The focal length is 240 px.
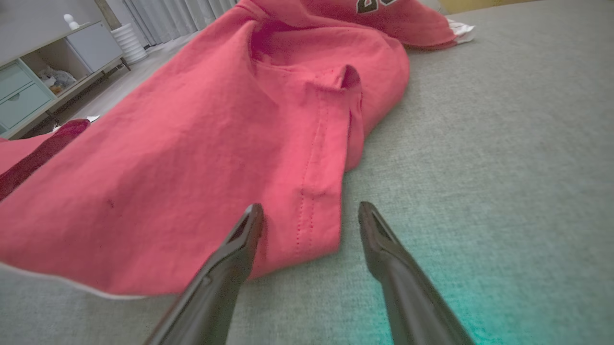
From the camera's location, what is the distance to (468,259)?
93 millimetres

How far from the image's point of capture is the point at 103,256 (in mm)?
92

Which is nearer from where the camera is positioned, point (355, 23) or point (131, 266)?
point (131, 266)

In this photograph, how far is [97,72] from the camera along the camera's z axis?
2063mm

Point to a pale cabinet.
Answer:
(43,72)

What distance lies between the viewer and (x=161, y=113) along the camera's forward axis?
117 mm

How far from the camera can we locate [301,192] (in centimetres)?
10.5

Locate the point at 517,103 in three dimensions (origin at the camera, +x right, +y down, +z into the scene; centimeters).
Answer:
(12.6, -5.3, 13.8)

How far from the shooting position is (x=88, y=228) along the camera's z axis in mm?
90

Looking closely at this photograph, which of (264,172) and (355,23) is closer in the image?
(264,172)

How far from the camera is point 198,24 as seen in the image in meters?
3.03

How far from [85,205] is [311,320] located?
3.92 inches

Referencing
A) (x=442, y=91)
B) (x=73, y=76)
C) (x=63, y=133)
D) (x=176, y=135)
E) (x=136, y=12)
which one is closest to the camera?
(x=176, y=135)

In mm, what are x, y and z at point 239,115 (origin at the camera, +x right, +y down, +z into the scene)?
(-33, -37, 115)

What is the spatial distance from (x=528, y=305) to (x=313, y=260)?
0.08 meters

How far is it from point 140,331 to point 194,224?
5.8cm

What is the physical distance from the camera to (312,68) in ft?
0.47

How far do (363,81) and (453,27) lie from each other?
0.489 feet
